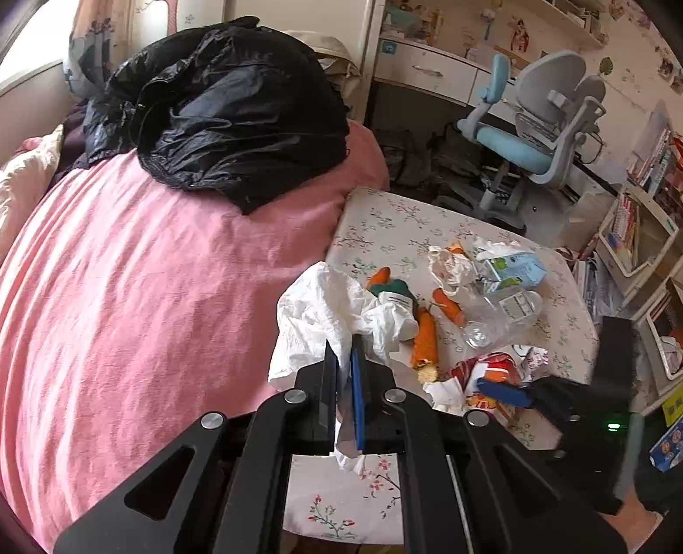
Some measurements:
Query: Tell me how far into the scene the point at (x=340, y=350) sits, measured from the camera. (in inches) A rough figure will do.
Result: The camera sees the point at (x=340, y=350) at a depth of 4 inches.
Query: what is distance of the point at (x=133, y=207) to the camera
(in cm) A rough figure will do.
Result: The estimated depth of the point at (x=133, y=207) from the camera is 29 centimetres.
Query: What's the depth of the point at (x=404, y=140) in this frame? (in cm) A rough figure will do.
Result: In this image, the depth of the point at (x=404, y=140) is roughly 137 centimetres.
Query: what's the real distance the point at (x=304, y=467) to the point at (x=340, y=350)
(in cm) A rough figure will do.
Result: The segment joining the point at (x=304, y=467) and the point at (x=340, y=350) has a length of 14 centimetres.
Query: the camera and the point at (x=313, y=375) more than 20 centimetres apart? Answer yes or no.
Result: No.
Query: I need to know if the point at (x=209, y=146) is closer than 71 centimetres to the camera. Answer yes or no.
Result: Yes.
